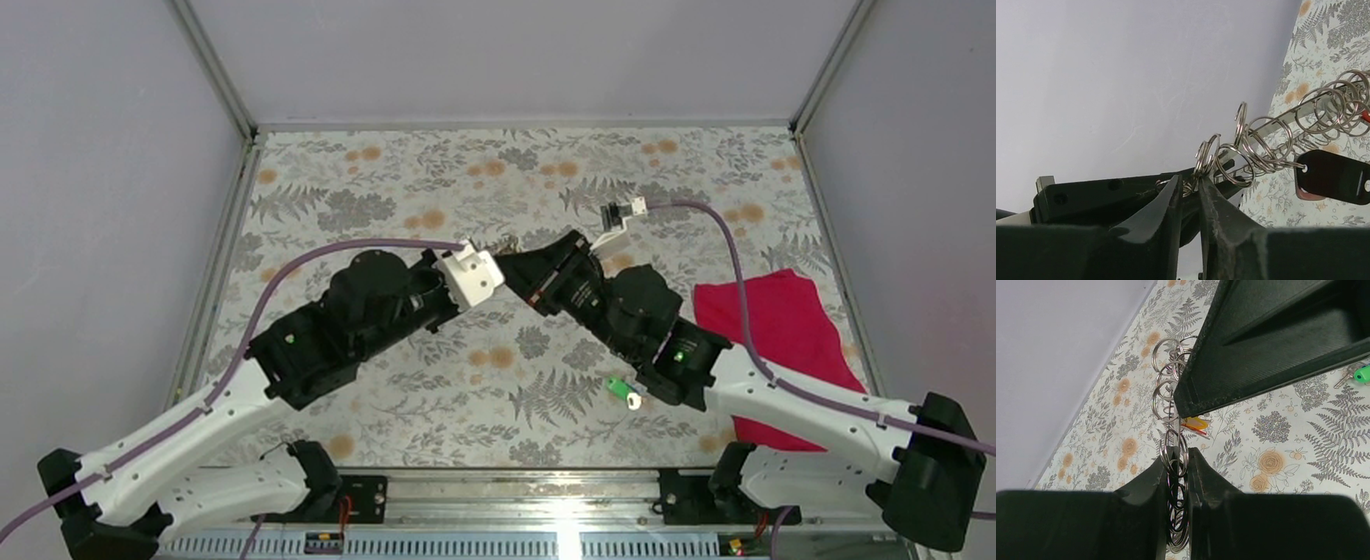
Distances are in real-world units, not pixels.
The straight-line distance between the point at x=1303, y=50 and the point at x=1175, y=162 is 416 mm.
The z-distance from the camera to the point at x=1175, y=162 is 730 mm.
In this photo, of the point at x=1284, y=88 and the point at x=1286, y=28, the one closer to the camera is the point at x=1284, y=88.
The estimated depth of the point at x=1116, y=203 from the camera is 171 mm.
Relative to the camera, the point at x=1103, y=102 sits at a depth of 676 mm.
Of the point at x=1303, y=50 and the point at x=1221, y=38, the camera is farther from the point at x=1221, y=38.
